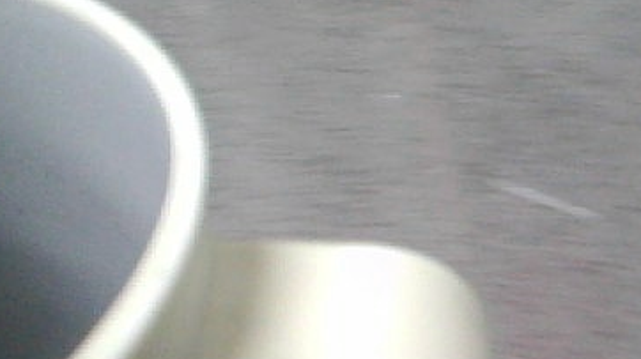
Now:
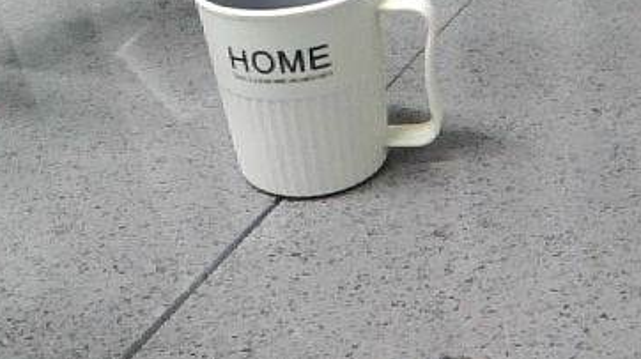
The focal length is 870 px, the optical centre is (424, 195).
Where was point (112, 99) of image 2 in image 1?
out of view
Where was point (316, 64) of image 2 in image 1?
out of view
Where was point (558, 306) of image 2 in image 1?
out of view
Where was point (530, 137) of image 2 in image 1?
out of view
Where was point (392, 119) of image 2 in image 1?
out of view
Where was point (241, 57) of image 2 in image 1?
out of view
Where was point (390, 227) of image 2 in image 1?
out of view
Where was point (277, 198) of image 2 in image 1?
out of view
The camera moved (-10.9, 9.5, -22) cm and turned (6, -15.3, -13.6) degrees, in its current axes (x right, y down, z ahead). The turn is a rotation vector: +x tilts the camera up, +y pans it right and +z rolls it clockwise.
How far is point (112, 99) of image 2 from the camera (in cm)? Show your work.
Match in image 1: out of view, so can't triangulate
Estimated depth ≈ 51.9 cm
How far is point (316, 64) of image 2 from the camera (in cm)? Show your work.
Match in image 1: out of view, so can't triangulate
Estimated depth ≈ 37.3 cm
